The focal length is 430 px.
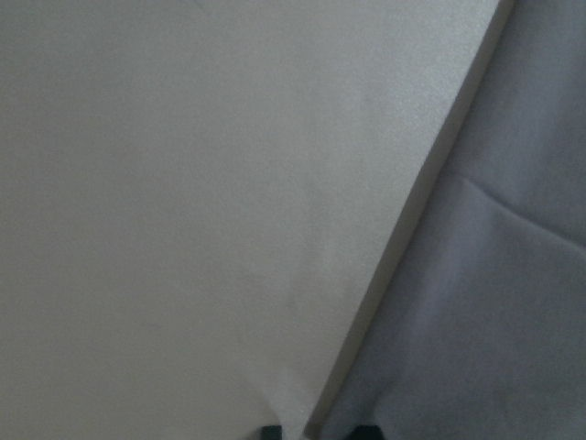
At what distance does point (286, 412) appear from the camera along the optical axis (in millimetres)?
153

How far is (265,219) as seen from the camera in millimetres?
153

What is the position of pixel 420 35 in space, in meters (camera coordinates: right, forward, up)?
(0.050, 0.168, 0.074)

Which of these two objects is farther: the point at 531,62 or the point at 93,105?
the point at 531,62

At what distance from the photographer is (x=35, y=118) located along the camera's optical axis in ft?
0.45

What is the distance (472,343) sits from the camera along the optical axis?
169 mm

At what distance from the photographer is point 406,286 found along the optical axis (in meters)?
0.16

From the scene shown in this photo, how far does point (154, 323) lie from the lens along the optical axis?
14.4 centimetres

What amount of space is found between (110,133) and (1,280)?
58 millimetres

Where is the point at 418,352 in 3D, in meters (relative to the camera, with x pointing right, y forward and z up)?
(0.048, 0.164, -0.050)

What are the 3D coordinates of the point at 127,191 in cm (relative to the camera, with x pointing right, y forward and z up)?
(-5.6, 14.3, 1.1)

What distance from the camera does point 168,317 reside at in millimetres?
145

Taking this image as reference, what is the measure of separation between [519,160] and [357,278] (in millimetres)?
85

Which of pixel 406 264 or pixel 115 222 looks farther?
pixel 406 264

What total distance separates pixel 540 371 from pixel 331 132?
0.13m

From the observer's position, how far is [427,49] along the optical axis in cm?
16.9

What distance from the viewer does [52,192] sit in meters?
0.14

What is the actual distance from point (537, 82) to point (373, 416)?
15.2 cm

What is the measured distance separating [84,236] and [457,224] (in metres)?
0.14

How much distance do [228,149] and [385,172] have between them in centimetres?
6.0
